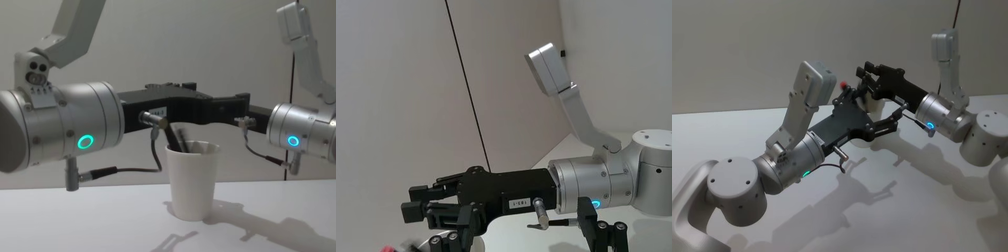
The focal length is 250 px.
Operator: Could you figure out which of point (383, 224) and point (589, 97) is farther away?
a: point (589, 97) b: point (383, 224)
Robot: a
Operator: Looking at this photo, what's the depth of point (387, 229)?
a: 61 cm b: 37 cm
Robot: b
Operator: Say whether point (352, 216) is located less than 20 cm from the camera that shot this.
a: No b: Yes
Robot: a
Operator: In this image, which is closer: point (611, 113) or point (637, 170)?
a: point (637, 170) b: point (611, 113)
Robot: a
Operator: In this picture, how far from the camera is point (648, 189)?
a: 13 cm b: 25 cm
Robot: b
